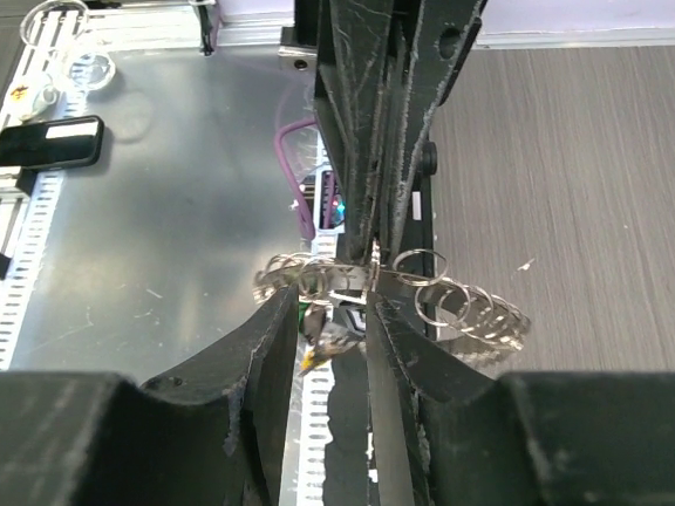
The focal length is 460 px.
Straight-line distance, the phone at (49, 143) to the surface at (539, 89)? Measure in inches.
It comes to 25.6 in.
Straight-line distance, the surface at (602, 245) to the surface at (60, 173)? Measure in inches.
It comes to 26.6 in.
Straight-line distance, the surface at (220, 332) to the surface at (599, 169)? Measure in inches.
It comes to 19.0 in.
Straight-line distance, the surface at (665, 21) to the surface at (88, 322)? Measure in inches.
It comes to 33.9 in.
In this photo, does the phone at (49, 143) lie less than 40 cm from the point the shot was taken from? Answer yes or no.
No
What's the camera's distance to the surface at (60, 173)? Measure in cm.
The surface at (60, 173) sits about 60.0 cm away.
